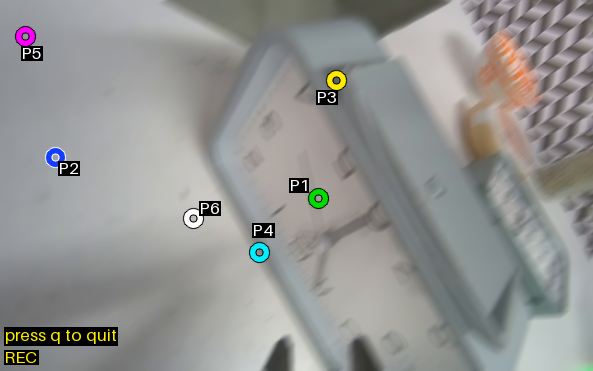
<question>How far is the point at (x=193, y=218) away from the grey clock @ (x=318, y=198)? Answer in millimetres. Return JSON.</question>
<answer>{"value_mm": 68}</answer>
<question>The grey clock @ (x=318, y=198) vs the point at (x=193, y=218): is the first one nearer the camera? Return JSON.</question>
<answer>{"value": true}</answer>
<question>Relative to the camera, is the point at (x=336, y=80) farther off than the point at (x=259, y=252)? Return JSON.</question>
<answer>{"value": false}</answer>
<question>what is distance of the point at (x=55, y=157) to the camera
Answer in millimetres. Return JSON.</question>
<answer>{"value_mm": 122}</answer>
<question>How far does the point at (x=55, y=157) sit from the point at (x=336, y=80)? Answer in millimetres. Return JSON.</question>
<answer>{"value_mm": 122}</answer>
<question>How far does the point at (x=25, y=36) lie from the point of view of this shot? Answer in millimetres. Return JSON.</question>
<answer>{"value_mm": 131}</answer>
